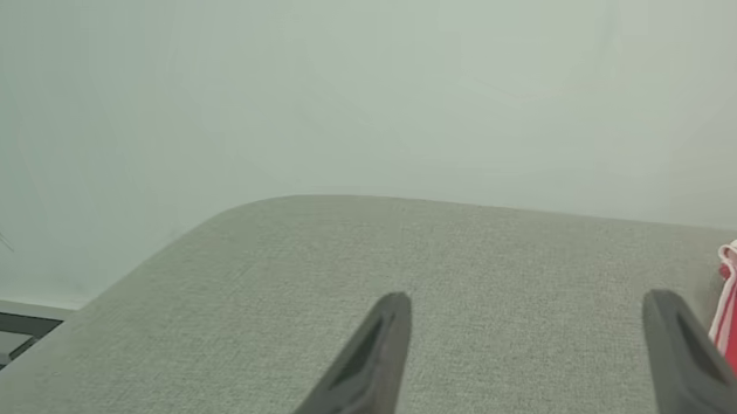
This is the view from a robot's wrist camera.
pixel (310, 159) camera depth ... 27.1 inches
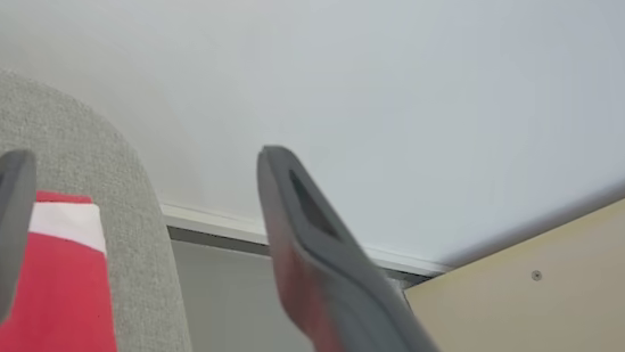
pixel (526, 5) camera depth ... 19.2 inches
